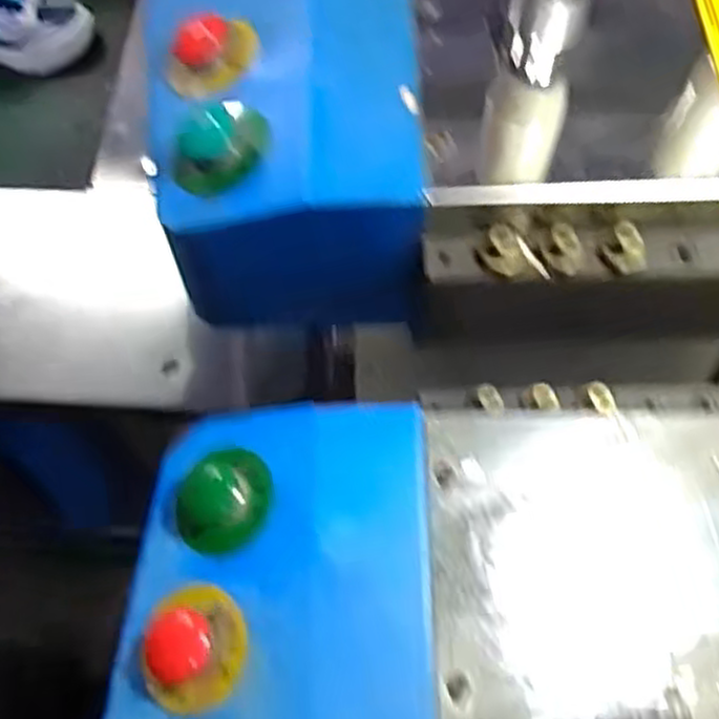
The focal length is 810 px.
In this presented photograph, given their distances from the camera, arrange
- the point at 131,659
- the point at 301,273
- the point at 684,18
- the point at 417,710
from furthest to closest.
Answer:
the point at 684,18
the point at 301,273
the point at 131,659
the point at 417,710

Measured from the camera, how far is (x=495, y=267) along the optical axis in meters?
0.414

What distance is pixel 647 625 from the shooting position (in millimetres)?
399

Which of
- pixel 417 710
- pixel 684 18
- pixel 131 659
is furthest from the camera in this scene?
pixel 684 18

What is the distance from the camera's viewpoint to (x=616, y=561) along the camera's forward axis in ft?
1.355

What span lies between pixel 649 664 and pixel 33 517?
1013mm

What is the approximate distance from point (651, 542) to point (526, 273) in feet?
0.481

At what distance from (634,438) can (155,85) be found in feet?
1.092

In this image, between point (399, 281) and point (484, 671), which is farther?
point (399, 281)

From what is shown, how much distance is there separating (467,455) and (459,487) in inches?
0.70

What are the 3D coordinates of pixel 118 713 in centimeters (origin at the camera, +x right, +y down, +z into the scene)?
(-12.1, 17.6, 41.2)

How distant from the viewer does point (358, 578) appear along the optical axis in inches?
15.93

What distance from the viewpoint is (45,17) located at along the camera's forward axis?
34.95 inches

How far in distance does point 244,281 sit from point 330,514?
0.477 feet

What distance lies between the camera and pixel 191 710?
1.313 feet

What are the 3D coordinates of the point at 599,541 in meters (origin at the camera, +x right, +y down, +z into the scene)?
(0.120, 0.090, 0.418)

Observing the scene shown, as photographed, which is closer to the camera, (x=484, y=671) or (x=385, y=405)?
(x=484, y=671)

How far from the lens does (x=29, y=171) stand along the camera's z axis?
0.833m

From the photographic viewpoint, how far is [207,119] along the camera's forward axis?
0.424 meters

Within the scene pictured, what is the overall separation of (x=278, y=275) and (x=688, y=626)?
273 millimetres

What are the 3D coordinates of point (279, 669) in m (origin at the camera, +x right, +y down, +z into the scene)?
(-0.038, 0.147, 0.395)

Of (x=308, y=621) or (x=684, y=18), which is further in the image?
(x=684, y=18)

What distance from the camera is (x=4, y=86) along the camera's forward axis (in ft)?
2.982
